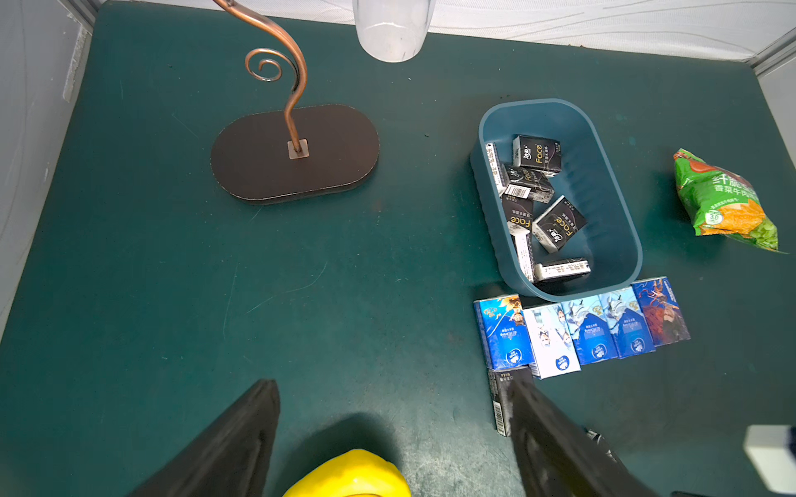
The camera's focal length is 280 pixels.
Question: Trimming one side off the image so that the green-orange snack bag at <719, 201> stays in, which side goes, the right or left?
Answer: left

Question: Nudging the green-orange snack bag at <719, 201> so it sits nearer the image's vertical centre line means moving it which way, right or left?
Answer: left

